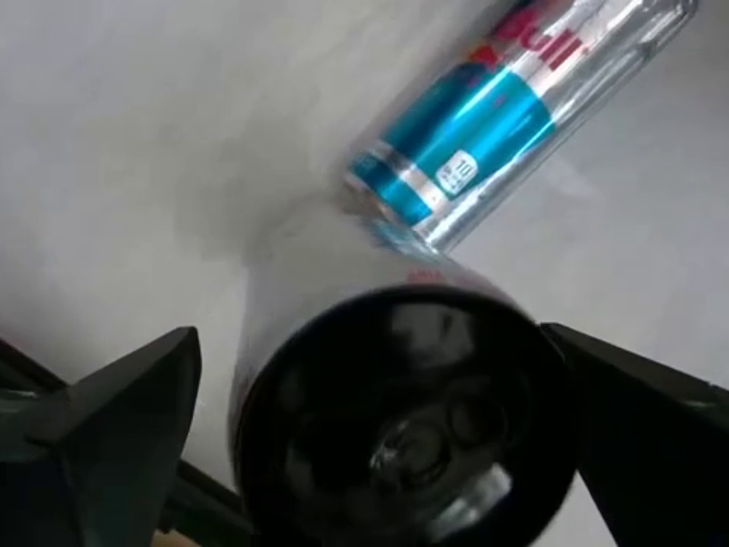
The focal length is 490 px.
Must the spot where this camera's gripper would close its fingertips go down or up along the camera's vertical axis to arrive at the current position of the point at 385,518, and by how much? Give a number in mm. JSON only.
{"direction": "down", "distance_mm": 22}

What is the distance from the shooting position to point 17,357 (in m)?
0.203

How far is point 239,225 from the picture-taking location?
21.5cm

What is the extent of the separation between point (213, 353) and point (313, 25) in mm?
151

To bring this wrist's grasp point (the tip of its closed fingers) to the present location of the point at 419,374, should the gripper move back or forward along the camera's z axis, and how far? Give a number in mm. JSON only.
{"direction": "back", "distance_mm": 32}

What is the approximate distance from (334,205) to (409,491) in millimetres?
156

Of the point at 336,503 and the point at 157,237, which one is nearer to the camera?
the point at 336,503

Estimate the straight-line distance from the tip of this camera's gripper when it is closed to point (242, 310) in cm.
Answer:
12.7

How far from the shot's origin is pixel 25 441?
0.057 m

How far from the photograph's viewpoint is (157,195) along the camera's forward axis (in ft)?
0.671

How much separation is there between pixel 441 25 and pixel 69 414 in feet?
0.686

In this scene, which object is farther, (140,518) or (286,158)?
(286,158)

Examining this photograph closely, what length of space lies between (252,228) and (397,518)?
0.517 ft

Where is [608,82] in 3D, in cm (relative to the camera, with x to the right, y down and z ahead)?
(8.8, -7.0, 18.6)

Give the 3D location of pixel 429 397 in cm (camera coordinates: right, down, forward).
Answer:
(1.0, 1.9, 7.8)

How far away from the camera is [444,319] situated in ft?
0.251

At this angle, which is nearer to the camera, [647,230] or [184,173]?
[184,173]

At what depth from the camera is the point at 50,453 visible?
0.057 m

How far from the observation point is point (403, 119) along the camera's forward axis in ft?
0.625

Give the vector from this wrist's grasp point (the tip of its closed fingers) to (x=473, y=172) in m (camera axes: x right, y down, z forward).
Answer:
(0.037, -0.054, 0.068)

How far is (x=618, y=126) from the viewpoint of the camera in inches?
9.47

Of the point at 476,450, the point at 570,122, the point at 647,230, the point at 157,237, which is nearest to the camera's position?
the point at 476,450

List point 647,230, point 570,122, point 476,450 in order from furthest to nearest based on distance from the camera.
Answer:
point 647,230
point 570,122
point 476,450

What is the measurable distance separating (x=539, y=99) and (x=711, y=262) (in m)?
0.157

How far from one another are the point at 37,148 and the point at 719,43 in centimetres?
30.7

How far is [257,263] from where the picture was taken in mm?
220

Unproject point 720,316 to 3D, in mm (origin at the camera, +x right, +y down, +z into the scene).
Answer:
(187, 23, 276)
